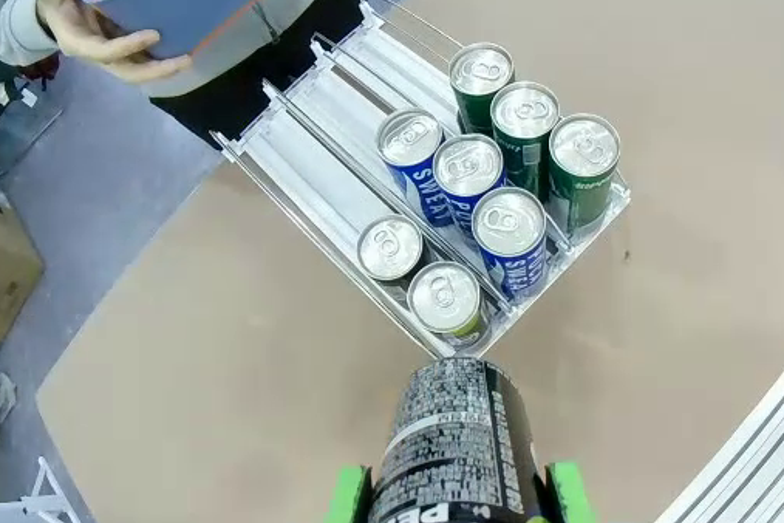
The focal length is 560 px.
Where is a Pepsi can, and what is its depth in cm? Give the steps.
Location: (467, 166)
Endpoints: (447, 196), (503, 171)
Size in pixels = √((503 - 447)² + (196 - 171)²) = 61 px
True size ≈ 4.4 cm
Distance = focal length · true size / size in pixels = 560 · 4.4 / 61 = 40.4 cm
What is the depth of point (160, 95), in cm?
63.4
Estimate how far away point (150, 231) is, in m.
1.634
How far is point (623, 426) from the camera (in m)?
0.478
